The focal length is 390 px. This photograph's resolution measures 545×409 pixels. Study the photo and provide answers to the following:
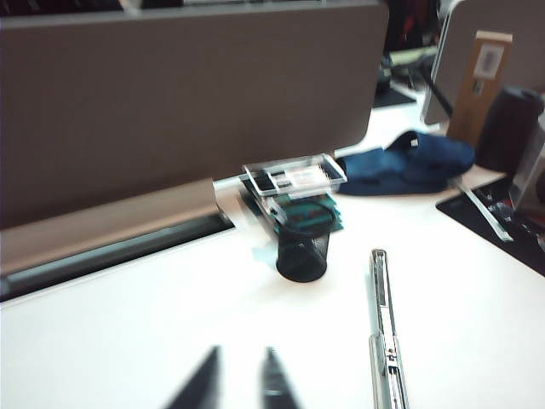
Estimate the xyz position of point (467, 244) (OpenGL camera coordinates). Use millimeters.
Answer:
(330, -68, -684)

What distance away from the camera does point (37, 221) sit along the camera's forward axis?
63.2 cm

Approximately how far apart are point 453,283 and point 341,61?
0.477 meters

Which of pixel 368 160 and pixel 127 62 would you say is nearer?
pixel 127 62

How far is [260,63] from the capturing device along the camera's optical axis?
69.7 centimetres

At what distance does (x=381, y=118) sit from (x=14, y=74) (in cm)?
92.7

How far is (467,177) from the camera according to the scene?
2.869ft

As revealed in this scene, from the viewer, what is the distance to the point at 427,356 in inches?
19.53

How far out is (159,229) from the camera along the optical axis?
27.42 inches

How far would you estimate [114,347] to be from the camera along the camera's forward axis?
49.6 centimetres

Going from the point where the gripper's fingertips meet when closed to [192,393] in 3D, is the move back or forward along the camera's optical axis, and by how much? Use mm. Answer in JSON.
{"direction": "back", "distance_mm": 17}

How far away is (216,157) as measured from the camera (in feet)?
2.486

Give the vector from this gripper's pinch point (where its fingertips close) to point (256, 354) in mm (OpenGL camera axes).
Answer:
(-20, -152, -397)

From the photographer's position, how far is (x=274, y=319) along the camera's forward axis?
0.538 meters

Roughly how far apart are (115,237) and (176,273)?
15.1cm

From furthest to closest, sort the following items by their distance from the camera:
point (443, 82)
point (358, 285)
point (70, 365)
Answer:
point (443, 82), point (358, 285), point (70, 365)

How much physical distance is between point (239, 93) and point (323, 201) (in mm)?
250

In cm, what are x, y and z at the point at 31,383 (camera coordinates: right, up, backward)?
(-29.0, -20.9, -45.2)

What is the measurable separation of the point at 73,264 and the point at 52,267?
3.1 centimetres

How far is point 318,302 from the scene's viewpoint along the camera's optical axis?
1.854 ft

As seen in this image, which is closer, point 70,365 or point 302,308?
point 70,365

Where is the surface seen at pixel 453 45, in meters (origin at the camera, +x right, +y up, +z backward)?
(0.419, 0.386, -0.937)

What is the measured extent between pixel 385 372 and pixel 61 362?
391mm

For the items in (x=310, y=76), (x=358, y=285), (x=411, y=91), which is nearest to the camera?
(x=358, y=285)

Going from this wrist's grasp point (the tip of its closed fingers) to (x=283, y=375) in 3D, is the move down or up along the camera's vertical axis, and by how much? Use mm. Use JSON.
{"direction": "down", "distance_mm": 167}

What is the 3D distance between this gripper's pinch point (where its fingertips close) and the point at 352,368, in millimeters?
429
